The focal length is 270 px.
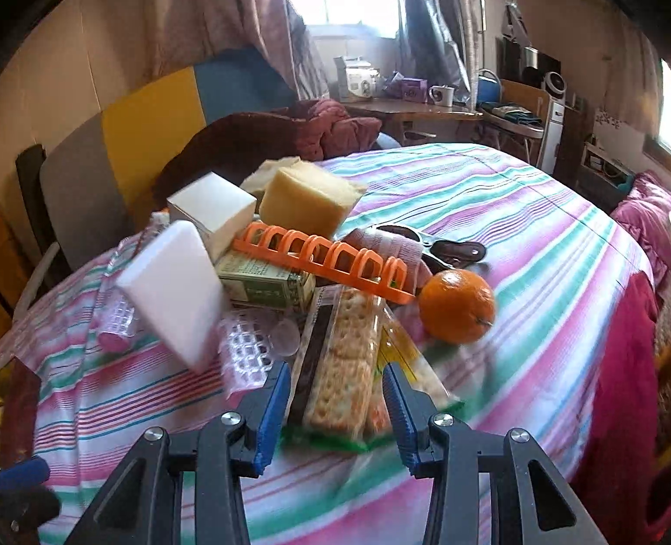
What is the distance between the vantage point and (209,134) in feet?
1.847

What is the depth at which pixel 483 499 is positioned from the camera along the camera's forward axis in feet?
0.295

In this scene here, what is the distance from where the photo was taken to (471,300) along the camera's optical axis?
146 millimetres

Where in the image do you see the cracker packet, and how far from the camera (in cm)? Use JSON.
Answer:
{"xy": [341, 361], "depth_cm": 13.6}

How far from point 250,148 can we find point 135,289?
51.6 centimetres

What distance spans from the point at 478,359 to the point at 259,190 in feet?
0.923

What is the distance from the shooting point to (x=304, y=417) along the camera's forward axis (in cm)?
12.2

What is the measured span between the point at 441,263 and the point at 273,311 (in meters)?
0.141

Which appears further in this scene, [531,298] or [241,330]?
[531,298]

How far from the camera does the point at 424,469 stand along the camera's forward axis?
59 millimetres

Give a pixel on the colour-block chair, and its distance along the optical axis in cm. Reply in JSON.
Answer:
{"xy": [163, 122], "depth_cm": 65.9}

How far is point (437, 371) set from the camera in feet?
0.518

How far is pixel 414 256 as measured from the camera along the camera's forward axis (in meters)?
0.197

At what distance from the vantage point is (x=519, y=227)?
0.278 meters

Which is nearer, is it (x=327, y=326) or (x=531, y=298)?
(x=327, y=326)

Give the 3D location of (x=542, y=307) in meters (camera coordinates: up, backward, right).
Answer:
(-0.027, -0.183, 0.183)

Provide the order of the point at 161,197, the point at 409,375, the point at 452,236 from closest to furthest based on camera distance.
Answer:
1. the point at 409,375
2. the point at 452,236
3. the point at 161,197

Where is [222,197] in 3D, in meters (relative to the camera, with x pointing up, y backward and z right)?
(0.058, -0.183, -0.084)

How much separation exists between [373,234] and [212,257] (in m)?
0.122
